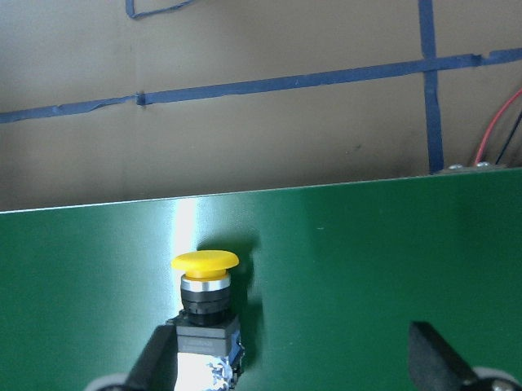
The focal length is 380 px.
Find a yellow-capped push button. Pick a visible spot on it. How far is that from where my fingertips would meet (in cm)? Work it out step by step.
Where the fingertips would meet: at (290, 331), depth ≈ 16.0 cm
Yellow-capped push button: at (207, 265), depth ≈ 22.3 cm
Ahead = object depth − fingertip depth = 22.3 − 16.0 = 6.3 cm
Right of the fingertips ≈ -4.4 cm
Down from the fingertips ≈ -1.7 cm
Straight-line distance = √(ahead² + right² + down²) = √(6.3² + (-4.4)² + (-1.7)²) = 7.9 cm
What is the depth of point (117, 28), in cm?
33.8
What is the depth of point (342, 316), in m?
0.225
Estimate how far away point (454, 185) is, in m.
0.212
